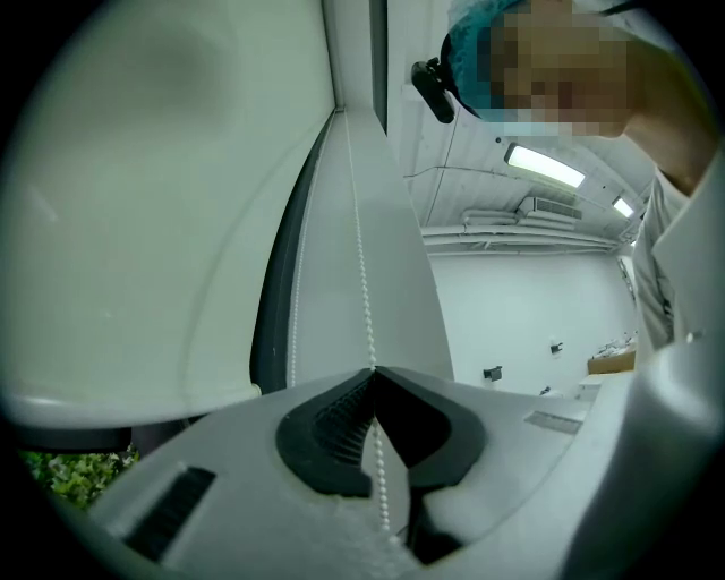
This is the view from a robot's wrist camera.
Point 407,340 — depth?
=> Around 8.5 in.
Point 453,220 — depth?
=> Around 71.9 in.
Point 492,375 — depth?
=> Around 52.4 in.
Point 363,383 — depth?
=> Around 3.7 in.
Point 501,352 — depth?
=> Around 57.7 in.
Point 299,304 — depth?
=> Around 9.8 in.
